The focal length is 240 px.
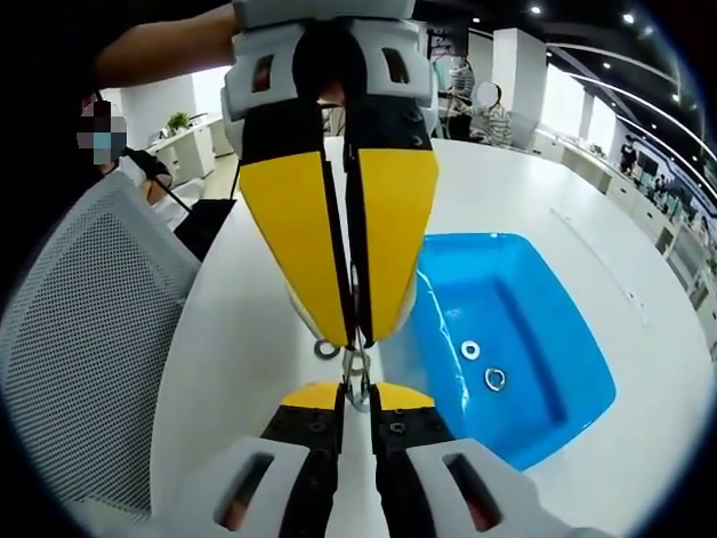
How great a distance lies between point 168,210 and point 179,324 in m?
0.718

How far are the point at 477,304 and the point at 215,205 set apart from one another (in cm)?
92.2

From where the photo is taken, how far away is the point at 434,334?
0.441 feet

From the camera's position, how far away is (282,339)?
17.3 cm

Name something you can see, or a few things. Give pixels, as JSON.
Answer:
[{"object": "mesh chair", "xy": [85, 338]}, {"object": "tweezers", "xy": [355, 382]}]

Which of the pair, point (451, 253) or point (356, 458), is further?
point (451, 253)

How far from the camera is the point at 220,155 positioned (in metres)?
3.229

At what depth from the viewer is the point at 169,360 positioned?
0.149 metres

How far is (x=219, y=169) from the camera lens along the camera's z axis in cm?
272.3

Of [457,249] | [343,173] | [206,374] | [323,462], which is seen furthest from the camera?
[343,173]

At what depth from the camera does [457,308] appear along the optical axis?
190 millimetres

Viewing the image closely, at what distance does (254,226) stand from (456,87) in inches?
76.62

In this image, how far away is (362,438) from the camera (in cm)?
12.1

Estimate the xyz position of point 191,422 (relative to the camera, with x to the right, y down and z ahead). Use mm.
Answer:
(-120, 109, 115)

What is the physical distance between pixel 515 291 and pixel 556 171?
774 millimetres

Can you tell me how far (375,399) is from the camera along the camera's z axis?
87 millimetres

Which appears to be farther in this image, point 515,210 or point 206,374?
point 515,210

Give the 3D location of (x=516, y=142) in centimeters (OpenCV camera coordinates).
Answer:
(146.1, -118.8, 165.4)
